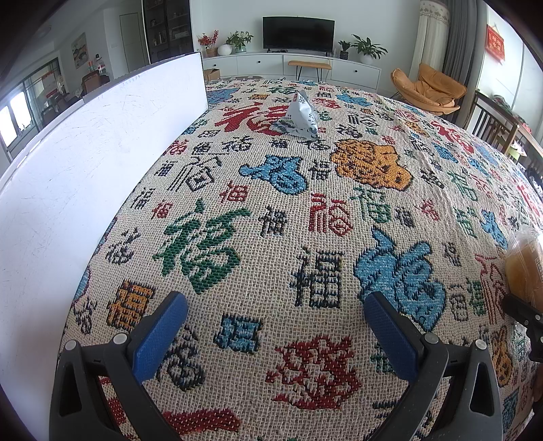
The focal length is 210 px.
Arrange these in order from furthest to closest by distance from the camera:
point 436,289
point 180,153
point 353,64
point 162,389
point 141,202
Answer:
point 353,64 > point 180,153 > point 141,202 > point 436,289 > point 162,389

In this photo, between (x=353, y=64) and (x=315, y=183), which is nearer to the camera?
(x=315, y=183)

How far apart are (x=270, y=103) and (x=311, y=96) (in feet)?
0.304

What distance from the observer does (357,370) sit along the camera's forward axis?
8.6 centimetres

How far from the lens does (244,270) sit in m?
0.122

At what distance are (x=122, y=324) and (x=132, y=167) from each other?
140 mm

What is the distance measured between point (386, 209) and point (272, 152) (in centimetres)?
11.8

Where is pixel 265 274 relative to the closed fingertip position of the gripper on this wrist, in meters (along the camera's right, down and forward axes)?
(-0.005, -0.011, -0.010)

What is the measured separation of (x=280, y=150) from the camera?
0.197m

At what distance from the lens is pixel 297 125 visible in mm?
205

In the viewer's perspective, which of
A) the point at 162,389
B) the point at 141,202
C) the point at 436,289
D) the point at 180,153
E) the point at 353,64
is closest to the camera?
the point at 162,389

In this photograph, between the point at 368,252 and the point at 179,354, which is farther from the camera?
the point at 368,252

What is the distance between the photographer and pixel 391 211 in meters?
0.151

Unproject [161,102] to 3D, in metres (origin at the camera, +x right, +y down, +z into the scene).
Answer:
(-0.122, -0.141, 0.169)

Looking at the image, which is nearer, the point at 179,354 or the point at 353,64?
the point at 179,354

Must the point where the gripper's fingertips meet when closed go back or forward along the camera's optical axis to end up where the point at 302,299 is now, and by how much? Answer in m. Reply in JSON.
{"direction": "back", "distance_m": 0.019}

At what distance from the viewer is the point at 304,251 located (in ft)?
0.426

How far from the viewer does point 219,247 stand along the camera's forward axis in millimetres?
132

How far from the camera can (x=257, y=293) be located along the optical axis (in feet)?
0.373

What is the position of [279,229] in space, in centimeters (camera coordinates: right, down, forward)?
(0.3, -0.3, 14.0)

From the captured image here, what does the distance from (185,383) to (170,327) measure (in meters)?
0.033

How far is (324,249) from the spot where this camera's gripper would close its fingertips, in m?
0.041

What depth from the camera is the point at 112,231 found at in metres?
0.139

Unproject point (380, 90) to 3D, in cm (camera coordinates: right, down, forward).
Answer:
(129.9, -176.4, 187.4)

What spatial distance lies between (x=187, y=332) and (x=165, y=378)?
1.24 inches

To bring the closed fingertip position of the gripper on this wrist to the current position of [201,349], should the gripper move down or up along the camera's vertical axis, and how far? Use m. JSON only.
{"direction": "down", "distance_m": 0.026}

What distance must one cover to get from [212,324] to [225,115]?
270mm
